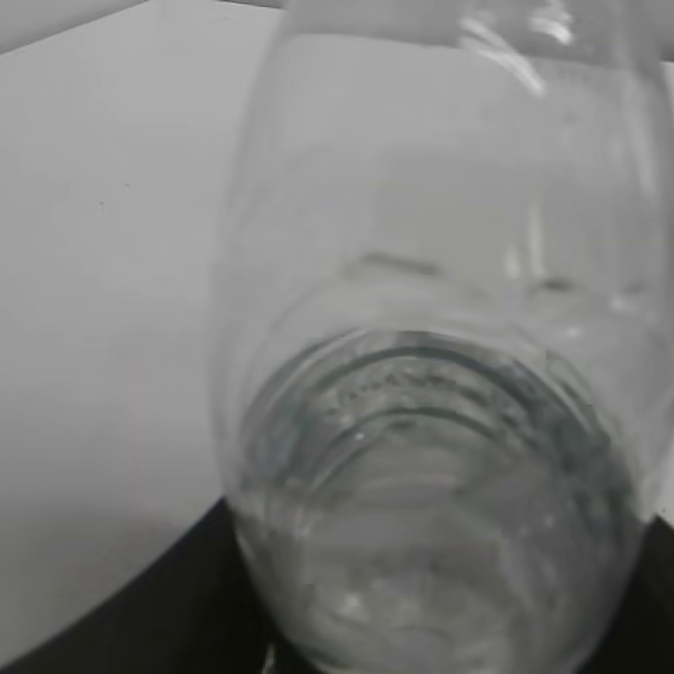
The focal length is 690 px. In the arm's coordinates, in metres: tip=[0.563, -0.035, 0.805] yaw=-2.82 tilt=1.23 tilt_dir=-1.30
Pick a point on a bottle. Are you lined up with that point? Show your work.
Bottle: at (454, 266)
Spot straight below the gripper: (379, 670)
Error right in the image ~ 0.023 m
Error up in the image ~ 0.171 m
Image right, in the arm's axes = (cos(yaw), sin(yaw)) = (cos(-2.82), sin(-2.82)) = (-0.949, -0.316)
Image up, in the arm's axes = (-sin(yaw), cos(yaw)) = (0.316, -0.949)
Move = error right * image right + error up * image up = 0.023 * (-0.949, -0.316) + 0.171 * (0.316, -0.949) = (0.032, -0.170) m
Target = tip + move = (0.563, -0.035) + (0.032, -0.170) = (0.595, -0.205) m
Length of the move = sqrt(0.032**2 + (-0.170)**2) = 0.173 m
Lined up (within 0.02 m)? 0.173 >= 0.02, so no
